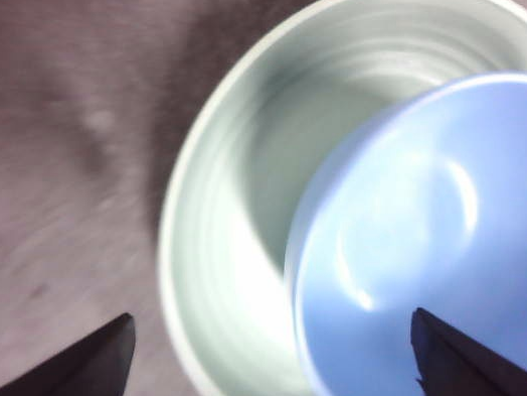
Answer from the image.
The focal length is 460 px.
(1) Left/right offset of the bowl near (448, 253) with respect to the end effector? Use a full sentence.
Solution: Centering the tool tip on the bowl near (448, 253) calls for a sideways translation of 7.7 centimeters right.
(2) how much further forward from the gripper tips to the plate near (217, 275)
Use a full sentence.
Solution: The approach depth from the fingertips to the plate near (217, 275) is about 5.8 centimeters.
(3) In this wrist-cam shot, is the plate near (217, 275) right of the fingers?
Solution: No.
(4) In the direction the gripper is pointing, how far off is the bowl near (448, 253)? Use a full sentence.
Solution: Moving straight along its axis, the tool tip reaches the level of the bowl near (448, 253) after 8.4 centimeters.
